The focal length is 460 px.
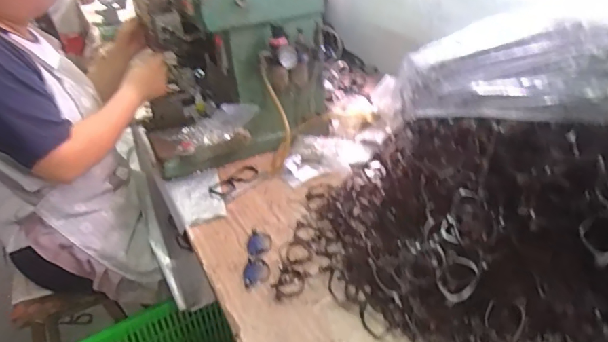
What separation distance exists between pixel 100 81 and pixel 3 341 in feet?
4.104

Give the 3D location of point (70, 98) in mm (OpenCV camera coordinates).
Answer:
(-604, -188, 1189)

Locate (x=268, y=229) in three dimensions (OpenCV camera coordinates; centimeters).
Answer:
(-8.0, 13.0, 103.0)

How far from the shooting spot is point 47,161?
1081 millimetres

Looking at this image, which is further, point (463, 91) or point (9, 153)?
point (9, 153)

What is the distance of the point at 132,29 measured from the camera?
4.768ft

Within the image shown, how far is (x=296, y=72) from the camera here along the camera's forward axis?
1276 millimetres

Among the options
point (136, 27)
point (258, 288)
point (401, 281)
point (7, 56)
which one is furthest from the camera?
point (136, 27)

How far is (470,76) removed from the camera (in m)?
0.774

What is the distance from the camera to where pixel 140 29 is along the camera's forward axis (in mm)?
1427

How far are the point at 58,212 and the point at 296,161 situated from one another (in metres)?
0.655

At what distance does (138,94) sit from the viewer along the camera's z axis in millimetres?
1233

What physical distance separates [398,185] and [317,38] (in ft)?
1.864

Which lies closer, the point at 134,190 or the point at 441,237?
the point at 441,237

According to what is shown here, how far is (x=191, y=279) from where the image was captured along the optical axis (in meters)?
1.410

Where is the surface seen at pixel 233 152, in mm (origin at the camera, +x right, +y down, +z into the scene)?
(-203, -54, 1321)

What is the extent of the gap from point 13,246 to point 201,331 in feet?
2.334

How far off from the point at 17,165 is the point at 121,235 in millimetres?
346

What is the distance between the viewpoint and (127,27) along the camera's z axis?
145.4 centimetres

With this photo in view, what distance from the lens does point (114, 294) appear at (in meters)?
1.345

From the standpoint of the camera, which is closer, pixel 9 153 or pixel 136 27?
pixel 9 153

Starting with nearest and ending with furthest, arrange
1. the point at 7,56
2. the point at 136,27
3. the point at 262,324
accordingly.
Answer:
the point at 262,324 < the point at 7,56 < the point at 136,27

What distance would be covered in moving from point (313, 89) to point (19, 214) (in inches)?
34.07
